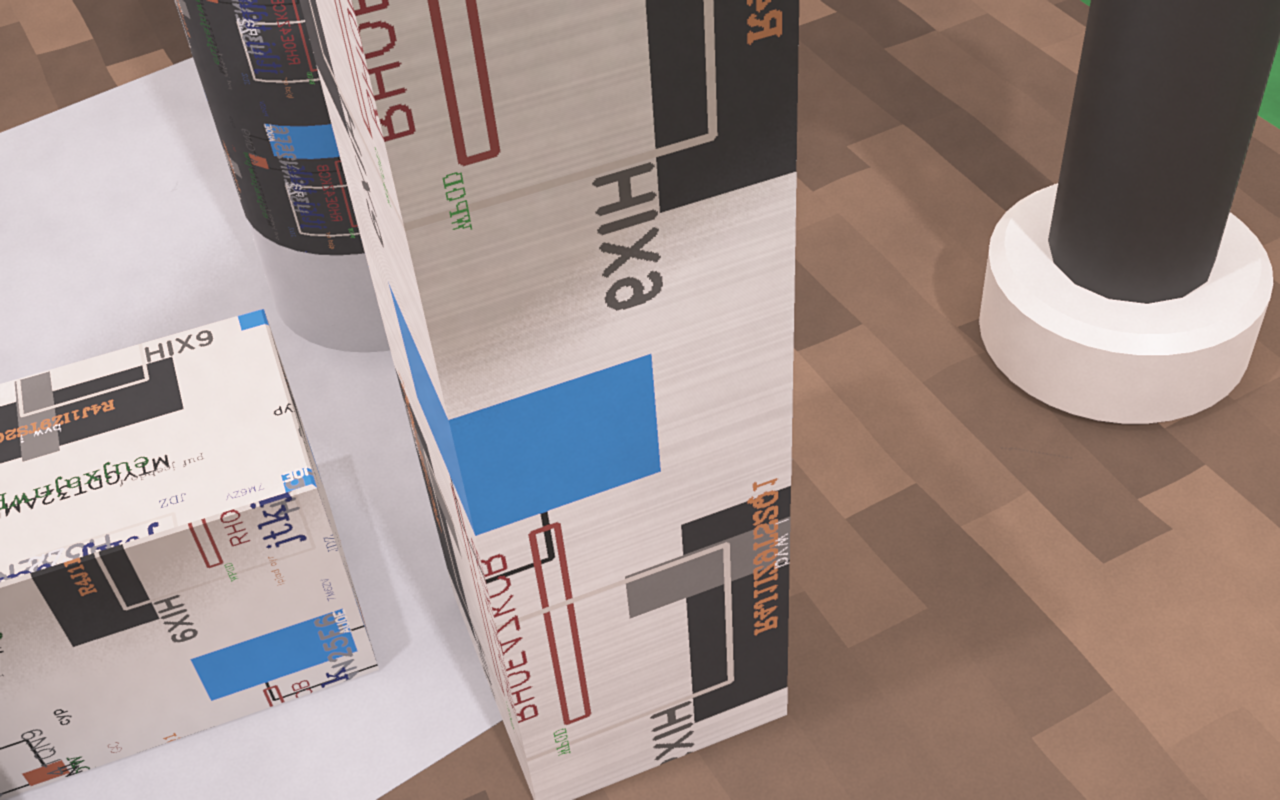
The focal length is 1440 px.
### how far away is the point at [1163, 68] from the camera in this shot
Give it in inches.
13.7

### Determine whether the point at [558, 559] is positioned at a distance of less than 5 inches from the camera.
no

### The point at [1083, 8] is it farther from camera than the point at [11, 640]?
yes

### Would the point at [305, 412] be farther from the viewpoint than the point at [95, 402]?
yes

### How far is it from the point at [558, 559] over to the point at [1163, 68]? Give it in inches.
7.6

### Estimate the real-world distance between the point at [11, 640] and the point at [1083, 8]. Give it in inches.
17.8

